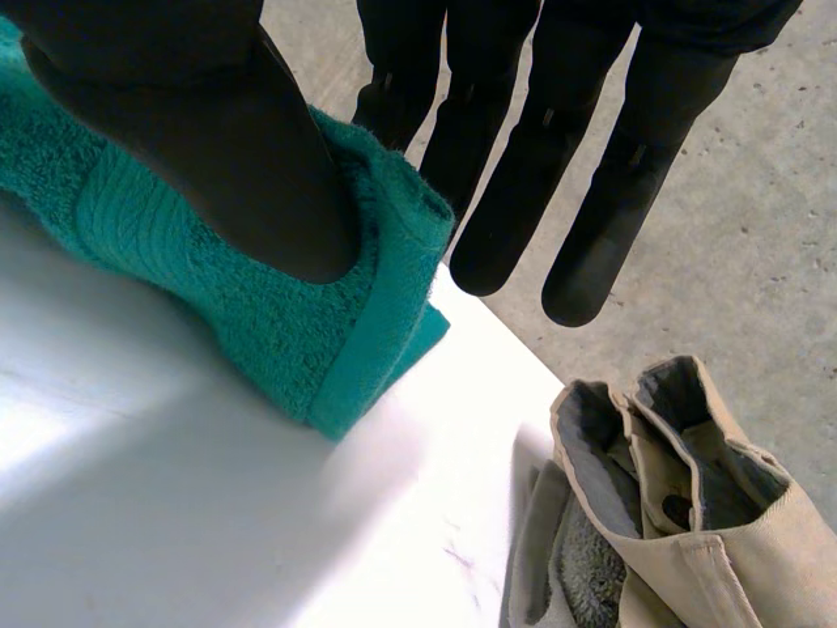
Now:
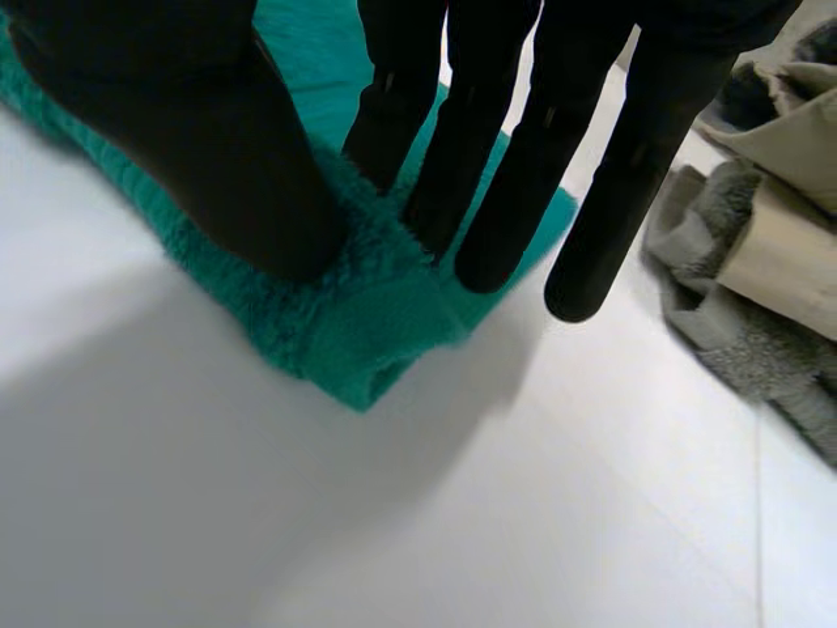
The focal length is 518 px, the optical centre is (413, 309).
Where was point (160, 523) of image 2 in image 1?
out of view
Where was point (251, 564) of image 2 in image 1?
out of view
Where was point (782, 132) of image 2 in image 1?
[645, 551]
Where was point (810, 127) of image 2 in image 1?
[670, 561]
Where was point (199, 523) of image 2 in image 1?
out of view
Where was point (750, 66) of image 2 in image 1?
[603, 385]
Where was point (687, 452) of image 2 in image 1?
out of view
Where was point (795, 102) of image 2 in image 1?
[647, 453]
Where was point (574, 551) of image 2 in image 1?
out of view
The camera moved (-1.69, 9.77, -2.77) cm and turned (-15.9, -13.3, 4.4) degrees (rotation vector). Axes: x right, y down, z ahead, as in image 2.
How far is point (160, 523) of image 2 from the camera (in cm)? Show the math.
In image 1: out of view, so can't triangulate
Estimated depth: about 9.4 cm
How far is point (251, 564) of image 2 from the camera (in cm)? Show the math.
In image 1: out of view, so can't triangulate
Estimated depth: about 9.8 cm
